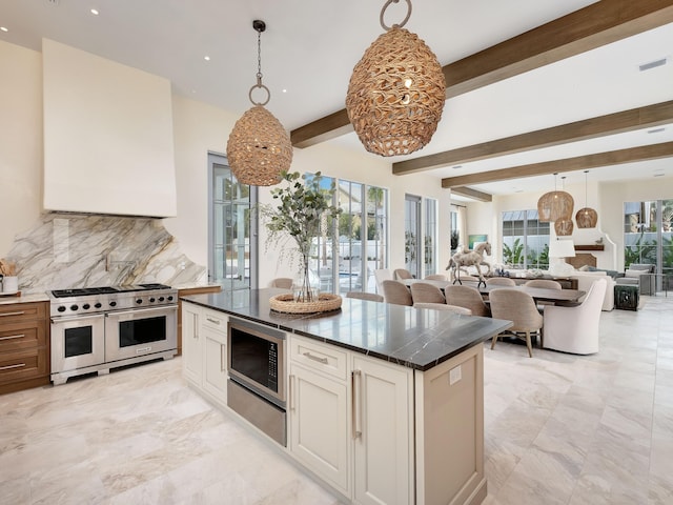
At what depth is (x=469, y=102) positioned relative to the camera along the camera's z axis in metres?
4.48

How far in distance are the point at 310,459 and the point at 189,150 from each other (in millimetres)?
4084

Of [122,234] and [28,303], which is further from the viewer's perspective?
[122,234]

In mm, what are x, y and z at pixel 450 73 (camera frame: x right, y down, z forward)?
(1200, -1885, 3518)

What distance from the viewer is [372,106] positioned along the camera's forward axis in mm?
1666

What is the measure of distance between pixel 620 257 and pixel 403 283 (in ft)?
28.5

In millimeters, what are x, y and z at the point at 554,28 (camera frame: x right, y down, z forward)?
(1844, -1888, 2826)

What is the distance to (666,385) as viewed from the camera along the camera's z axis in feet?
10.6

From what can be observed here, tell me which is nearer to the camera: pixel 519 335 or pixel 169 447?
pixel 169 447

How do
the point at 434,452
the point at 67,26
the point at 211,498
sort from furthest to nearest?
the point at 67,26 > the point at 211,498 > the point at 434,452

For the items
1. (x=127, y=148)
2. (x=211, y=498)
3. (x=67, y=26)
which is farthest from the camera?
(x=127, y=148)

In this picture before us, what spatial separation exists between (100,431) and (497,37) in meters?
4.66

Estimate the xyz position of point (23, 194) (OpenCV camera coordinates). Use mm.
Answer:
(-3226, -602, 3449)

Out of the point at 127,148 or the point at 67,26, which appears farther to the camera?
the point at 127,148

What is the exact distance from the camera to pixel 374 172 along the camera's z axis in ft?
23.9

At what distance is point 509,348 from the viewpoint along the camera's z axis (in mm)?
4512

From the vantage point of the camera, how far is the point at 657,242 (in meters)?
9.45

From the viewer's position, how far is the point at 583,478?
6.43ft

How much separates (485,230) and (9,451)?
42.8ft

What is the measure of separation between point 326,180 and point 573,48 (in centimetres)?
421

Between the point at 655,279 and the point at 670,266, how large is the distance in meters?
0.49

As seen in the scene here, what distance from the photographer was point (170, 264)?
14.3 feet

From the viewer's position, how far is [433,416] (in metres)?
1.41
